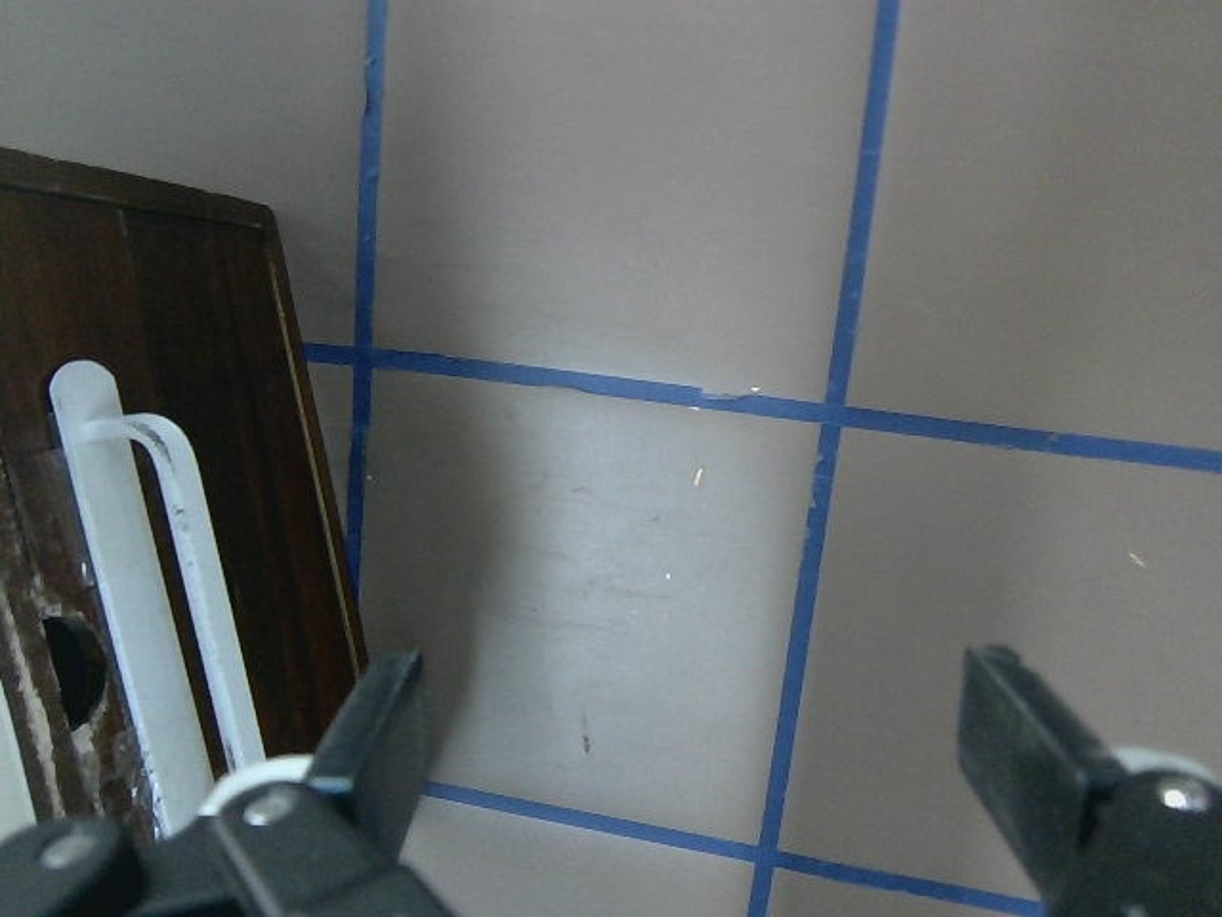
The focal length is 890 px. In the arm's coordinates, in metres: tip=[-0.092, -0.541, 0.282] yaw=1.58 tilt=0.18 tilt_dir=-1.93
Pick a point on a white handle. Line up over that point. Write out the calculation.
White handle: at (96, 428)
Where the gripper would land: (760, 452)
Error right in the picture ≈ -0.217 m
Error up in the picture ≈ 0.029 m
Picture right, in the arm's axes = (cos(yaw), sin(yaw)) = (cos(1.58), sin(1.58)) = (-0.009, 1.000)
Picture up, in the arm's axes = (-sin(yaw), cos(yaw)) = (-1.000, -0.009)
Move = error right × picture right + error up × picture up = -0.217 × (-0.009, 1.000) + 0.029 × (-1.000, -0.009) = (-0.027, -0.217) m
Goal = tip + move = (-0.092, -0.541) + (-0.027, -0.217) = (-0.119, -0.758) m
Distance to move = √((-0.027)² + (-0.217)²) = 0.219 m
Lined up already (within 0.02 m)? 0.219 ≥ 0.02, so no
